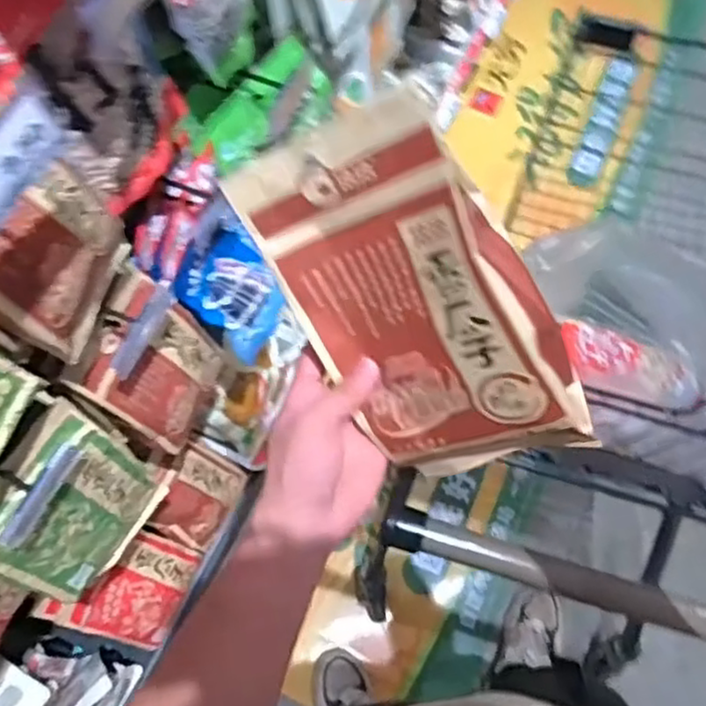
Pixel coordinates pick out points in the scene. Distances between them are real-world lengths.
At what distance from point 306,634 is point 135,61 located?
1.115 m

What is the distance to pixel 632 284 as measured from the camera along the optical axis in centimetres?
97.4

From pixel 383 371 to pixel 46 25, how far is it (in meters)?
0.387

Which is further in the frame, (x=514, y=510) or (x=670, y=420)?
(x=514, y=510)

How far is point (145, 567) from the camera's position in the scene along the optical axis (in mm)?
1082

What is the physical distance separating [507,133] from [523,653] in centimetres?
120.9

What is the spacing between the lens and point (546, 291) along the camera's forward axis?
35.10 inches

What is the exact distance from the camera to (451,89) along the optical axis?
1532mm

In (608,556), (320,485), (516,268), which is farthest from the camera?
(608,556)

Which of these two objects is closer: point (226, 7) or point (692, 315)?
point (226, 7)

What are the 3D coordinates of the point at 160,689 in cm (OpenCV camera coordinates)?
(-9.7, 16.9, 35.2)

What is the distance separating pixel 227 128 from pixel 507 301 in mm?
600

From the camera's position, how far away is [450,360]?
38.7 cm

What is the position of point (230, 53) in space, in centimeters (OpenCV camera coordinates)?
(-13.2, -32.2, 75.3)

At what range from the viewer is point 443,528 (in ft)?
1.668

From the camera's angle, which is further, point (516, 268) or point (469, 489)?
point (469, 489)

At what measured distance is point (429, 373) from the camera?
1.307 ft

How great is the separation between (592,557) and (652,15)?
1420 mm

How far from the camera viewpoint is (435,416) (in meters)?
0.420

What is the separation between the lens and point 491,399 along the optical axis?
39.0 centimetres

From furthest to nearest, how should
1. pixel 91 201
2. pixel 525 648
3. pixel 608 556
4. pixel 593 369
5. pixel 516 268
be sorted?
pixel 608 556 > pixel 525 648 > pixel 593 369 > pixel 91 201 > pixel 516 268

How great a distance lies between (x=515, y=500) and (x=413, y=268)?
1.139m

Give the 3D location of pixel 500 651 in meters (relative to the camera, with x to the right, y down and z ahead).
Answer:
(0.273, 0.550, 1.293)
